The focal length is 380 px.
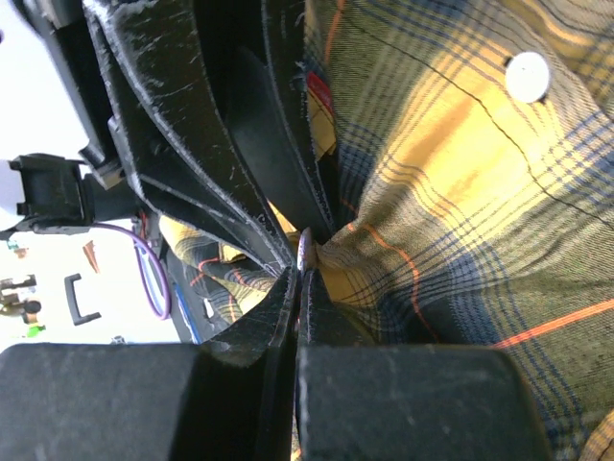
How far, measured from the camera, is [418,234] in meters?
0.147

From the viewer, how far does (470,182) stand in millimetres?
127

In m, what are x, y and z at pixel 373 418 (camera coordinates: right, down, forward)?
(0.005, 0.015, 0.030)

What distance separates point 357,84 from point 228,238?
0.082 meters

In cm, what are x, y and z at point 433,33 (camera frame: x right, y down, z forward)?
(3.9, -6.5, 12.4)

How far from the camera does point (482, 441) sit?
0.095 ft

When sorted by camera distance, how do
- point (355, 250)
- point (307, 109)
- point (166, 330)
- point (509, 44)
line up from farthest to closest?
1. point (166, 330)
2. point (355, 250)
3. point (307, 109)
4. point (509, 44)

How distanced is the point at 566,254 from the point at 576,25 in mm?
63

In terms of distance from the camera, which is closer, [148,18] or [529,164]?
[148,18]

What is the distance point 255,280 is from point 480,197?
135mm

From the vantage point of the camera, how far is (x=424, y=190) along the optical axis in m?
0.138

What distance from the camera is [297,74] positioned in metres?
0.132

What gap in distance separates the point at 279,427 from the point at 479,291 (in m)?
0.096

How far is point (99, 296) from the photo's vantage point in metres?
1.167

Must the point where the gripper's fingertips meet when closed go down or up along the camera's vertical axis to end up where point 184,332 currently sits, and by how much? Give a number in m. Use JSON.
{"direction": "down", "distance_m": 0.106}

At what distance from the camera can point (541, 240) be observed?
0.381 ft

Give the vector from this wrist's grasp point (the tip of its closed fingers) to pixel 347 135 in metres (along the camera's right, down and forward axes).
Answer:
(0.019, -0.056, 0.003)

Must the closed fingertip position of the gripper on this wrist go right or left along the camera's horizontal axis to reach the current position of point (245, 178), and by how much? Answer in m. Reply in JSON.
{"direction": "left", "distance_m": 0.019}

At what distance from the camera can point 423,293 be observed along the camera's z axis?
0.512ft

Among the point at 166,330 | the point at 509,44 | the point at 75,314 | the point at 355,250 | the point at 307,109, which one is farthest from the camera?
the point at 75,314

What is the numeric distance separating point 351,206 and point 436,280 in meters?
0.046

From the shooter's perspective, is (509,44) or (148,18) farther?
(509,44)

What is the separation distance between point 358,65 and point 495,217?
0.247ft

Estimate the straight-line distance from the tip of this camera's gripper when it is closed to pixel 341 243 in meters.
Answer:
0.027

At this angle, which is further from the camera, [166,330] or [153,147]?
[166,330]

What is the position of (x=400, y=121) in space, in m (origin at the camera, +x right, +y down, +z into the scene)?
(0.031, -0.039, 0.137)

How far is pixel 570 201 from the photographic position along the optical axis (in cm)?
10.8
